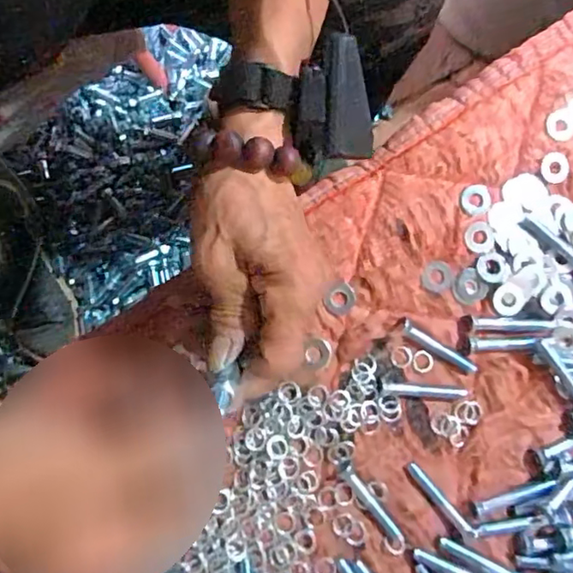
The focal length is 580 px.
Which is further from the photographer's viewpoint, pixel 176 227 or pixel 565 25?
pixel 176 227

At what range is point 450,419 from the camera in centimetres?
40.8

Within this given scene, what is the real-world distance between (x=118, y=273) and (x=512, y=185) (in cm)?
52.5

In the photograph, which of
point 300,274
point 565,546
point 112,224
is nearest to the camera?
point 300,274

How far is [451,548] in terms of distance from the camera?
1.324 feet

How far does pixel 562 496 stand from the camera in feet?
1.318

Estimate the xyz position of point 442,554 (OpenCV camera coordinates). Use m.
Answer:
(0.098, 0.164, 0.404)

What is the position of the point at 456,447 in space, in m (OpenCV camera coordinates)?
(0.111, 0.101, 0.408)

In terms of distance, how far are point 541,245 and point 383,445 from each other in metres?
0.176

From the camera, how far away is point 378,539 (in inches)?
15.99

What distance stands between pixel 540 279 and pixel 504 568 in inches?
7.24

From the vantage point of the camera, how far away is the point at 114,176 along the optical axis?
2.525 ft

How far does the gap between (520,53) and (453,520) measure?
330 millimetres

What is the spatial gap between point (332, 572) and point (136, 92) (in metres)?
0.645

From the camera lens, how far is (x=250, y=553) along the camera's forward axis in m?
0.404

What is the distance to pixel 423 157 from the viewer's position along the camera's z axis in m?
0.411

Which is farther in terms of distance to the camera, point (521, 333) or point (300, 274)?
point (521, 333)

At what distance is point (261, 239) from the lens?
0.306 metres

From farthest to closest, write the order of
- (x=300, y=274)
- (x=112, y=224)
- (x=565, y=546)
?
(x=112, y=224)
(x=565, y=546)
(x=300, y=274)

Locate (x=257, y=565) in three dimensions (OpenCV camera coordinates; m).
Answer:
(-0.019, 0.172, 0.404)

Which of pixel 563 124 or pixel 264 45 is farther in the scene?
pixel 563 124

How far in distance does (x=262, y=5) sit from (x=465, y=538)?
35.4cm

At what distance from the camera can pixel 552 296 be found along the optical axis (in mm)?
413
